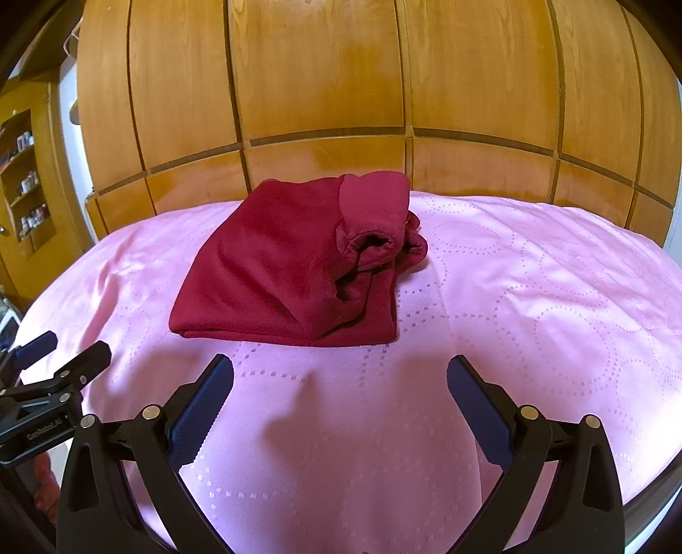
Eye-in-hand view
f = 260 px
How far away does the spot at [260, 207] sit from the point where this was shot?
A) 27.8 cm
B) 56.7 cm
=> A) 27.8 cm
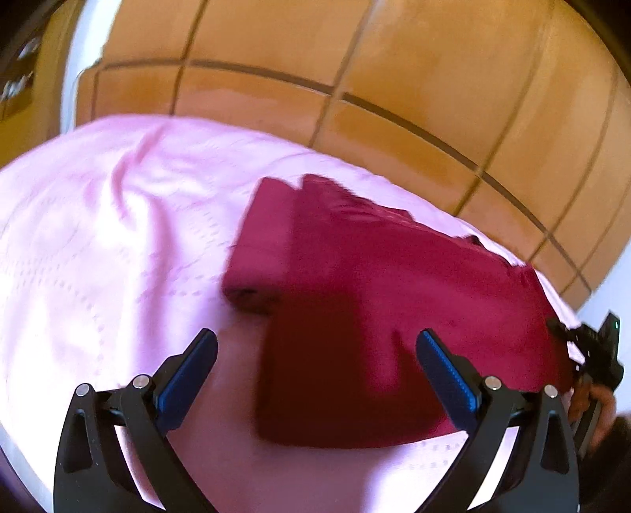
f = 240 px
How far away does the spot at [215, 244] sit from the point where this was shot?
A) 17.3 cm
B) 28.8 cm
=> A) 17.3 cm
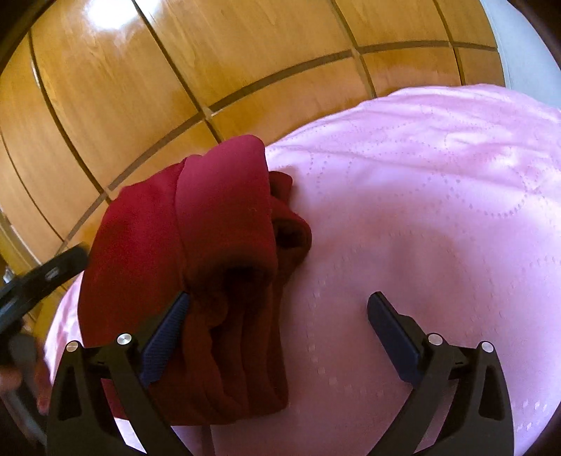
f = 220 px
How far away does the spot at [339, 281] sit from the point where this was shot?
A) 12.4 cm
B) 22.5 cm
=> A) 12.4 cm
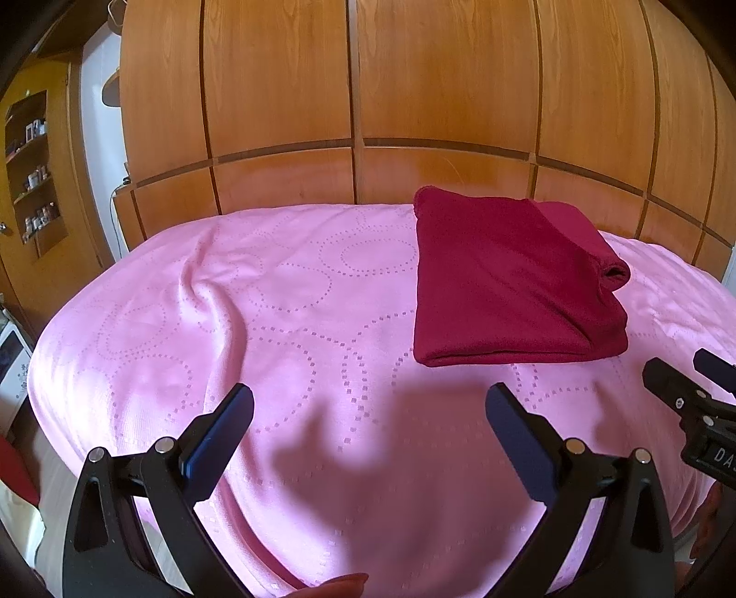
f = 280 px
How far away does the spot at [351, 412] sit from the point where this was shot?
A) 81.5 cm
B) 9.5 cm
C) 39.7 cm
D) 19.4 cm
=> D) 19.4 cm
